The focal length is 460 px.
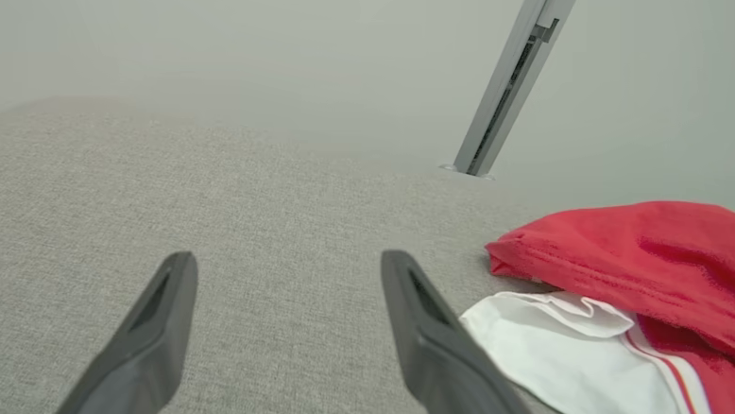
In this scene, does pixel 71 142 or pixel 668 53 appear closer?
pixel 71 142

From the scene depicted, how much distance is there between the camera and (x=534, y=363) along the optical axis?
255 millimetres

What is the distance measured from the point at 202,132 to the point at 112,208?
15.8cm

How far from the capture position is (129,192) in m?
0.30

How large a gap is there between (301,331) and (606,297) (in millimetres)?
180

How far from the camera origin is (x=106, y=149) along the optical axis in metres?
0.34

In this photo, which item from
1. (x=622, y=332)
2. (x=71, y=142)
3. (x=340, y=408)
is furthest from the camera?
(x=71, y=142)

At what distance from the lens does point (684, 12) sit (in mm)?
737

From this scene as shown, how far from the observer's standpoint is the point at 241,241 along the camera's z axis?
283 millimetres

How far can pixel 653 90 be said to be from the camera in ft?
2.60

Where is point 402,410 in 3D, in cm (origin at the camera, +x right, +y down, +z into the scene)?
(1.7, 9.6, 21.6)

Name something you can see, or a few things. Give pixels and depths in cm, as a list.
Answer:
- garment [688,296]: 28.7 cm

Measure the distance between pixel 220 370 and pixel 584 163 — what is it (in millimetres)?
803

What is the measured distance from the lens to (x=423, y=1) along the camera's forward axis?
2.374 feet

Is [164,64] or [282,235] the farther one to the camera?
[164,64]

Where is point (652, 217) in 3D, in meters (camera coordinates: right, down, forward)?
(0.185, 0.008, 0.327)

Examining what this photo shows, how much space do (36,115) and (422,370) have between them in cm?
43.8

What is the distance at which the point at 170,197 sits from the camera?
30.4 cm
